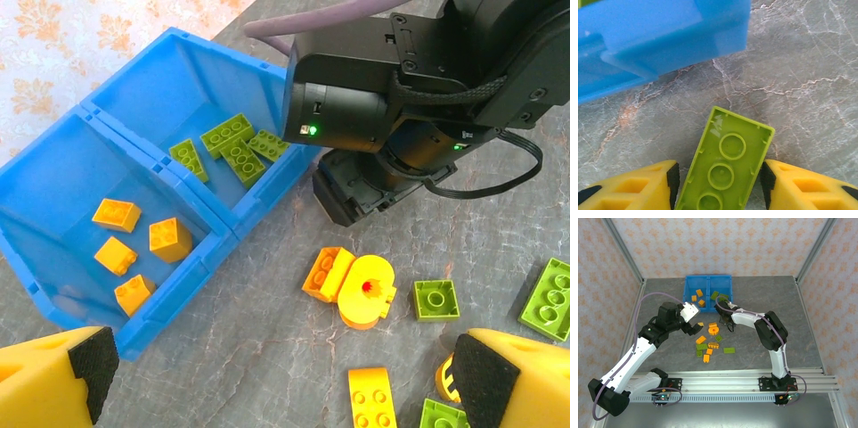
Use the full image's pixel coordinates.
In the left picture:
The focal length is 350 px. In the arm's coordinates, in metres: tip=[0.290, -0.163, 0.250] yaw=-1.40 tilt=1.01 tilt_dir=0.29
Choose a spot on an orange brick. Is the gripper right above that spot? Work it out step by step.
Orange brick: at (325, 273)
Spot straight below the gripper: (343, 400)
Error right in the image ≈ -0.006 m
Error up in the image ≈ 0.105 m
Image right, in the arm's axes = (cos(yaw), sin(yaw)) = (cos(-1.40), sin(-1.40)) = (0.170, -0.985)
Image up, in the arm's axes = (-sin(yaw), cos(yaw)) = (0.985, 0.170)
Move = error right · image right + error up · image up = -0.006 · (0.170, -0.985) + 0.105 · (0.985, 0.170) = (0.102, 0.024) m
Target = tip + move = (0.290, -0.163) + (0.102, 0.024) = (0.392, -0.139) m
Length of the move = √(0.102² + 0.024²) = 0.105 m
Lined up (within 0.02 m)? 0.105 ≥ 0.02, so no
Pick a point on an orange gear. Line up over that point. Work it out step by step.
Orange gear: at (364, 290)
Spot straight below the gripper: (343, 400)
Error right in the image ≈ 0.028 m
Error up in the image ≈ 0.084 m
Image right, in the arm's axes = (cos(yaw), sin(yaw)) = (cos(-1.40), sin(-1.40)) = (0.170, -0.985)
Image up, in the arm's axes = (-sin(yaw), cos(yaw)) = (0.985, 0.170)
Move = error right · image right + error up · image up = 0.028 · (0.170, -0.985) + 0.084 · (0.985, 0.170) = (0.088, -0.013) m
Target = tip + move = (0.290, -0.163) + (0.088, -0.013) = (0.378, -0.176) m
Length of the move = √(0.088² + (-0.013)²) = 0.089 m
Lined up already (within 0.02 m)? 0.089 ≥ 0.02, so no
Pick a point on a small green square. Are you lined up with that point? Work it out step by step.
Small green square: at (437, 299)
Spot straight below the gripper: (343, 400)
Error right in the image ≈ 0.089 m
Error up in the image ≈ 0.077 m
Image right, in the arm's axes = (cos(yaw), sin(yaw)) = (cos(-1.40), sin(-1.40)) = (0.170, -0.985)
Image up, in the arm's axes = (-sin(yaw), cos(yaw)) = (0.985, 0.170)
Move = error right · image right + error up · image up = 0.089 · (0.170, -0.985) + 0.077 · (0.985, 0.170) = (0.091, -0.075) m
Target = tip + move = (0.290, -0.163) + (0.091, -0.075) = (0.381, -0.238) m
Length of the move = √(0.091² + (-0.075)²) = 0.118 m
Lined up (within 0.02 m)? 0.118 ≥ 0.02, so no
